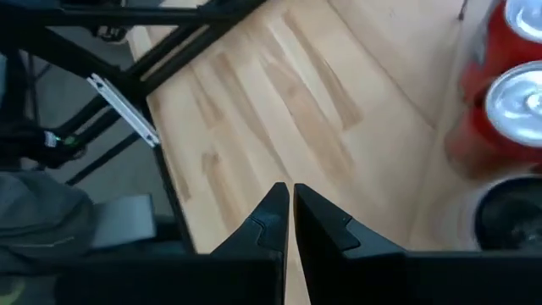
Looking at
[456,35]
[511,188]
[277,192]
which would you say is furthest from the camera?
[456,35]

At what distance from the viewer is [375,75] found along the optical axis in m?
0.377

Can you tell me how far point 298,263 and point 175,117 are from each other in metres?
0.331

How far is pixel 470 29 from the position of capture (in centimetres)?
31.4

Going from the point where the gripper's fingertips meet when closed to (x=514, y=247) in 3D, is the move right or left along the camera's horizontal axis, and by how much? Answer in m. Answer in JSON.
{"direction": "right", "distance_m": 0.108}

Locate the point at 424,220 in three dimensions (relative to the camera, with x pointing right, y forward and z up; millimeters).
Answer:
(160, 279, -71)

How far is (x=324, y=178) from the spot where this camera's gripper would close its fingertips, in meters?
0.273

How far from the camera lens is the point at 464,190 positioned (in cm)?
27.2

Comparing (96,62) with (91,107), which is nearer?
(96,62)

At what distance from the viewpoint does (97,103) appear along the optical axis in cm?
58.4

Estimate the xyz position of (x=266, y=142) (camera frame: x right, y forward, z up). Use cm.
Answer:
(-0.3, 42.1, 1.3)

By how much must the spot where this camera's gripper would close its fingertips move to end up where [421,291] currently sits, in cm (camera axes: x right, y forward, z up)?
(0.9, -7.4, 0.0)

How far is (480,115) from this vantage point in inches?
7.13

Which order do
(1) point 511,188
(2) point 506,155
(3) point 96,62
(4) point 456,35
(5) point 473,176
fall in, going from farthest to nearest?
(3) point 96,62
(4) point 456,35
(5) point 473,176
(2) point 506,155
(1) point 511,188

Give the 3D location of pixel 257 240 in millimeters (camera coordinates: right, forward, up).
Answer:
(-3, 63, -20)

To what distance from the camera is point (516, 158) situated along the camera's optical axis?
17.4 centimetres

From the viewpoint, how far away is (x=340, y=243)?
2.41 inches

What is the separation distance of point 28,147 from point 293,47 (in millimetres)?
556

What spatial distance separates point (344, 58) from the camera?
401 mm

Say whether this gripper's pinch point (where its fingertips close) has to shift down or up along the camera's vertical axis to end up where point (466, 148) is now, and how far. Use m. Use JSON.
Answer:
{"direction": "up", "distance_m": 0.021}

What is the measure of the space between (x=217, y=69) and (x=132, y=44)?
0.837ft

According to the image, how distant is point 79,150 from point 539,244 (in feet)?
2.404

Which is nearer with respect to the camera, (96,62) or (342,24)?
(342,24)

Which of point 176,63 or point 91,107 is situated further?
point 91,107

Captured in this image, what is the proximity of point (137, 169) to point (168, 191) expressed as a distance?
138.3 centimetres

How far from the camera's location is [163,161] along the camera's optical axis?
49.4 cm

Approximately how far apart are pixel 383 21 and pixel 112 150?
6.073ft
